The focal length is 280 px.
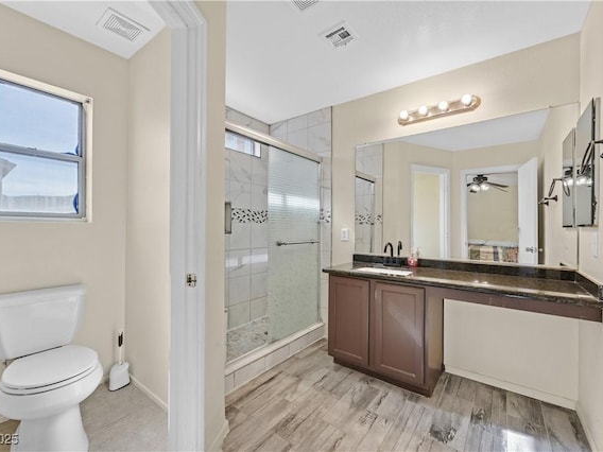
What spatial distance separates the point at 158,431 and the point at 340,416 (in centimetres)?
108

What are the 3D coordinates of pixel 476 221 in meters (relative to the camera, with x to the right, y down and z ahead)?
(1.33, -0.04, 2.19)

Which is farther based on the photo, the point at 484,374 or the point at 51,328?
the point at 484,374

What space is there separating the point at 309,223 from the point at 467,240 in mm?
1385

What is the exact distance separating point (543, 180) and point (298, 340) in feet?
7.37

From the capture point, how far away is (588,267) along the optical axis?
1.57m

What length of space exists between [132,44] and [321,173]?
6.09 feet

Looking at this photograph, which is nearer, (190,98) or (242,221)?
(190,98)

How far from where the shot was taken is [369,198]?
2621mm

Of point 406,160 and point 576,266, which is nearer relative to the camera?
point 576,266

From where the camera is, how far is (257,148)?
2.81m

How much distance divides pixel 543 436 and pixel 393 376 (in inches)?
32.1

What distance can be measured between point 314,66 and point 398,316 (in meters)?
1.95

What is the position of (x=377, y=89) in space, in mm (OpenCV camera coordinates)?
(666, -1201, 2515)

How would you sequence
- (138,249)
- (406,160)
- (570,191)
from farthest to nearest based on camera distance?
1. (406,160)
2. (138,249)
3. (570,191)

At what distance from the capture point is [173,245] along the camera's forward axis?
1.33 m

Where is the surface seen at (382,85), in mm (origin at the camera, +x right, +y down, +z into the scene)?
(694, -1205, 2447)

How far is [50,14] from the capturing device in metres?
1.76

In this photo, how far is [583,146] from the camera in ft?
5.14

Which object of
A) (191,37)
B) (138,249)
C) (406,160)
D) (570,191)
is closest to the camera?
(191,37)

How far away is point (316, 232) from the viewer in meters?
2.95

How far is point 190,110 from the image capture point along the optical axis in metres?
1.32

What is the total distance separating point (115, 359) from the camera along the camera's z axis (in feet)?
7.14
